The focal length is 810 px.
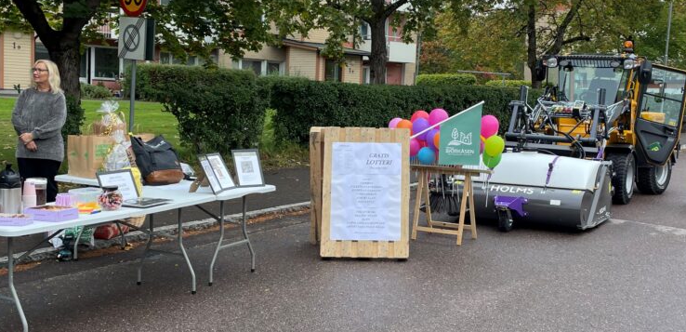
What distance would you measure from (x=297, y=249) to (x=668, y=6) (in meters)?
24.0

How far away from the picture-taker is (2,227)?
15.9 feet

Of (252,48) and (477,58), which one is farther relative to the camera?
(477,58)

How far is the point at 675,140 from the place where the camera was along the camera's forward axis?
13.6 m

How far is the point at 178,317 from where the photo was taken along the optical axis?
5780 mm

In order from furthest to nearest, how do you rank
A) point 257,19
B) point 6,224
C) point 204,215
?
1. point 257,19
2. point 204,215
3. point 6,224

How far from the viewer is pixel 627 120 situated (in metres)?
12.7

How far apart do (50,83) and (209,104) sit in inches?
223

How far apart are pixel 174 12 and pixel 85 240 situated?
6.47 meters

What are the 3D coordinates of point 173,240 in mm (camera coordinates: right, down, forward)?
(-1742, 765, 8386)

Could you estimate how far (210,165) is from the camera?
6615mm

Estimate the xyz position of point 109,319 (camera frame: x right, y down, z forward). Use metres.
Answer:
(-1.62, 1.06, 5.68)

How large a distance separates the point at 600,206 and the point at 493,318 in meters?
4.54

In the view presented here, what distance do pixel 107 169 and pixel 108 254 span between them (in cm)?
122

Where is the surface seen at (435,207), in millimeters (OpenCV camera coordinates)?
(1193, 539, 10362)

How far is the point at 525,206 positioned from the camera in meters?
9.46

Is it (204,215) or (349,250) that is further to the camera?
(204,215)

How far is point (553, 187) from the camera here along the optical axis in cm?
952

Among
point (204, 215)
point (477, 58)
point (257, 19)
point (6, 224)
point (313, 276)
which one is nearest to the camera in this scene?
point (6, 224)

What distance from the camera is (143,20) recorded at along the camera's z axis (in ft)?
31.0

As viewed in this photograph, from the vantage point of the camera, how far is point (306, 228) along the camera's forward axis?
948cm

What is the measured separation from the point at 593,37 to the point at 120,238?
22668mm

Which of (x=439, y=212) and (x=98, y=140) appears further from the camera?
(x=439, y=212)
